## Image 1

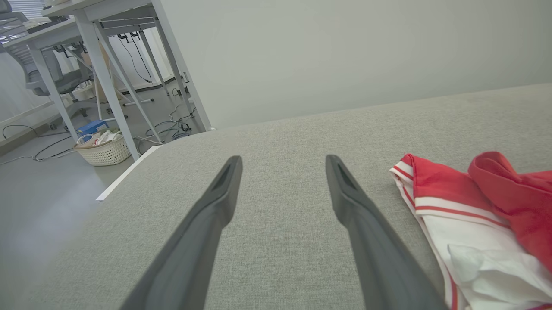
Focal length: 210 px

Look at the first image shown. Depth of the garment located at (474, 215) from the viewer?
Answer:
17.9 cm.
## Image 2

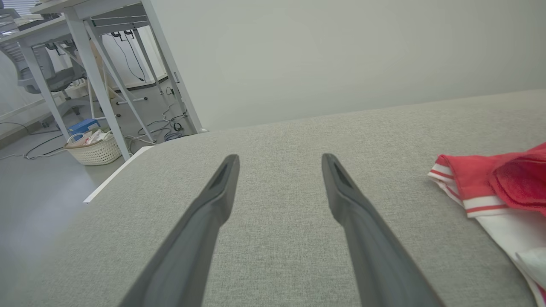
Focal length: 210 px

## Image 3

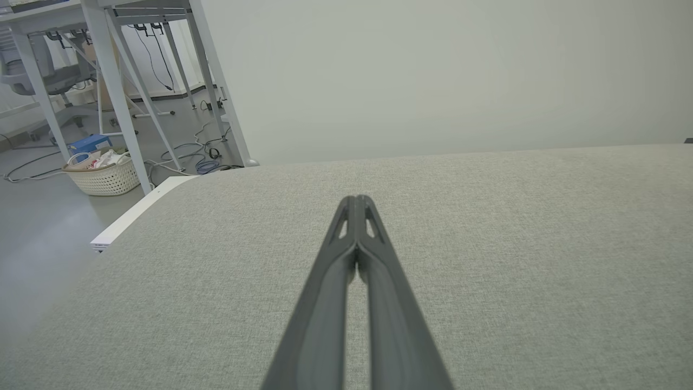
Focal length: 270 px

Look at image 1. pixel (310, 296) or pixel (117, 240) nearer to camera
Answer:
Pixel (310, 296).
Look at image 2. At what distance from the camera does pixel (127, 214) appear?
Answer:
29.4 cm.
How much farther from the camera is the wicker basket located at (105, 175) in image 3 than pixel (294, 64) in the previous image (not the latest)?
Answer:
54.2 cm.
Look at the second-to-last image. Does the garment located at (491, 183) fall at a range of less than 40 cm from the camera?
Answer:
Yes.
